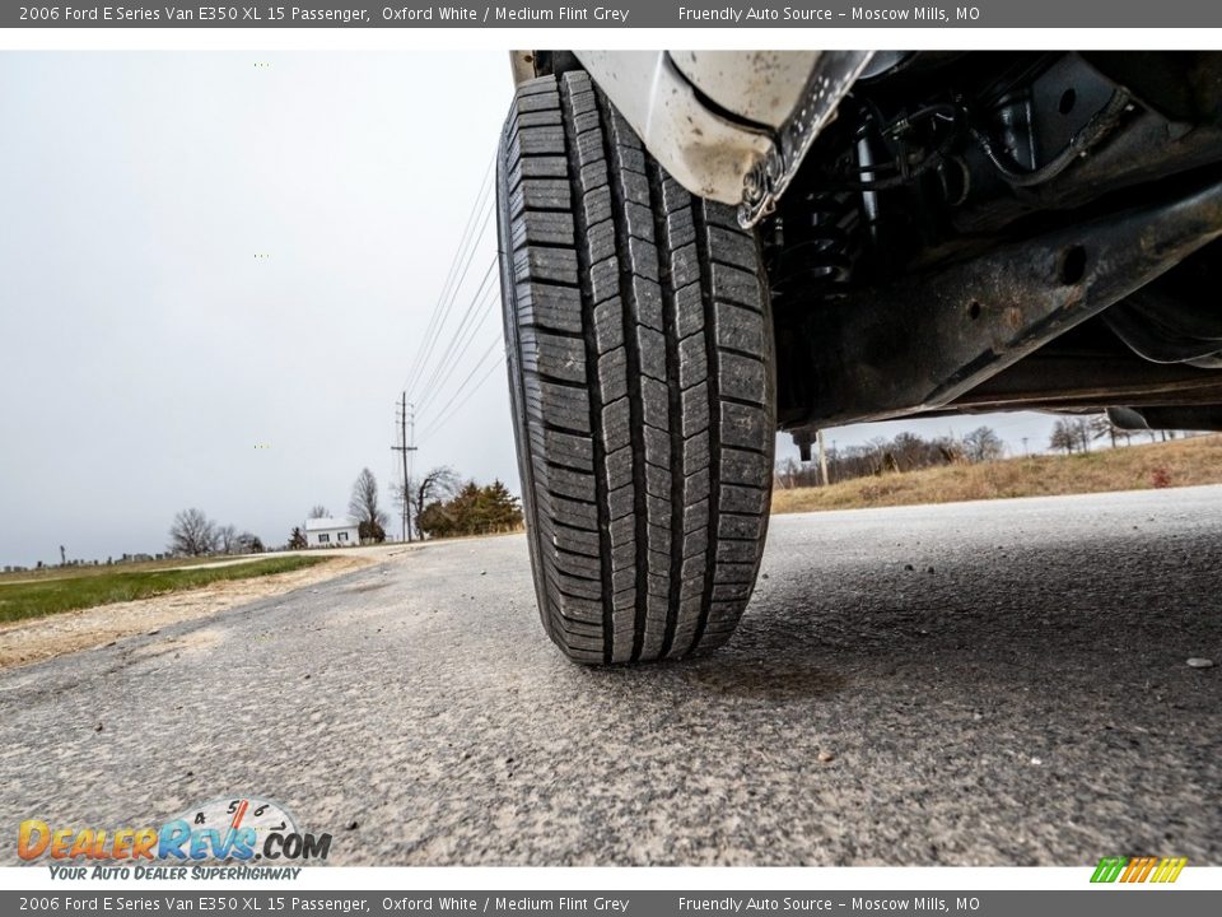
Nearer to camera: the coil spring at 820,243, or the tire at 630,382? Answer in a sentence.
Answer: The tire sits closer.
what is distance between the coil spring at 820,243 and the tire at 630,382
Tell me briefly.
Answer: Best guess: 35 centimetres.
